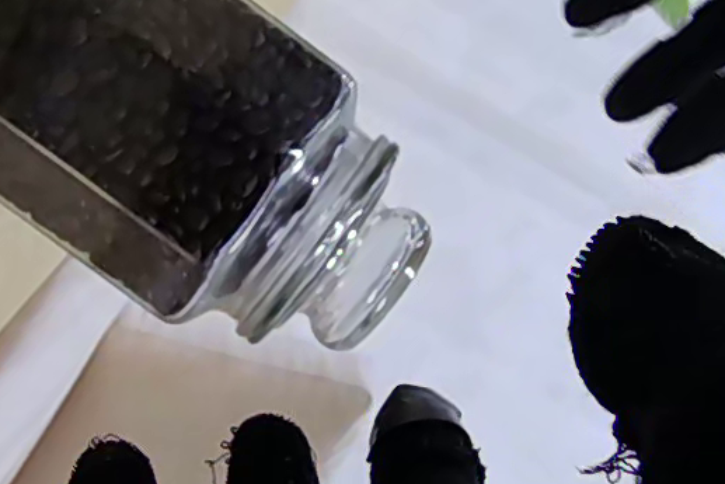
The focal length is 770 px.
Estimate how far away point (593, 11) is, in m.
0.270
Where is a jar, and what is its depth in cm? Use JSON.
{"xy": [142, 103], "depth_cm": 24.5}
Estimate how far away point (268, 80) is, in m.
0.255
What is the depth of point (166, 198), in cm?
25.0
